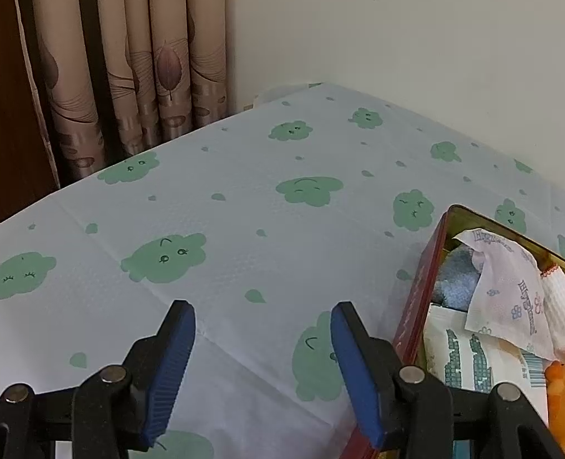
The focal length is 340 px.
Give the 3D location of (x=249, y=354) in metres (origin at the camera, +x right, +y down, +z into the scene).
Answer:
(-0.020, 0.077, 0.200)

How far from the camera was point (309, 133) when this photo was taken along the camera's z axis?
0.410 m

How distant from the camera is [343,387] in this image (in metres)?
0.188

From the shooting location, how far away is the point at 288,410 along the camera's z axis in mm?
176

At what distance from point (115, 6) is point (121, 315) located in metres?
0.503

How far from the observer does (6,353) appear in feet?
0.543

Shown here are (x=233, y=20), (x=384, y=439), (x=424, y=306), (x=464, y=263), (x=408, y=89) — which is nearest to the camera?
(x=384, y=439)

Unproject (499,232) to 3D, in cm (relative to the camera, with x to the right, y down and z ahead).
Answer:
(17.6, 0.4, 23.6)

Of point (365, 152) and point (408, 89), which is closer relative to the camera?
point (365, 152)

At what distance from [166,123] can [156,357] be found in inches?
25.95

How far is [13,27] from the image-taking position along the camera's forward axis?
1.025 feet

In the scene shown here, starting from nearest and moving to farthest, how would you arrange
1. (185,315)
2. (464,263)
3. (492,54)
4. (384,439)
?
(384,439)
(185,315)
(464,263)
(492,54)

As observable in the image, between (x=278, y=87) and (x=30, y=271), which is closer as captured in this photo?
(x=30, y=271)

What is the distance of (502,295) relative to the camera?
0.528ft

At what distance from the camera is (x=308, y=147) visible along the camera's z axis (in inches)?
15.15

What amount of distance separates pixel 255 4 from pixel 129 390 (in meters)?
0.672

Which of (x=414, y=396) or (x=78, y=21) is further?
(x=78, y=21)

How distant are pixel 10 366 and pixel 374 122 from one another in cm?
49.1

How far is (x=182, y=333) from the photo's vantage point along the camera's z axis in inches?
3.85

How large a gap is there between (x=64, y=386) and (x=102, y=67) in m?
0.533

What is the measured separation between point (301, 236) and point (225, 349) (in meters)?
0.115

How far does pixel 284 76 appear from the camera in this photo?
2.006ft

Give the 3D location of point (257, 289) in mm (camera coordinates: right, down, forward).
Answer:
(-17, 42, 236)
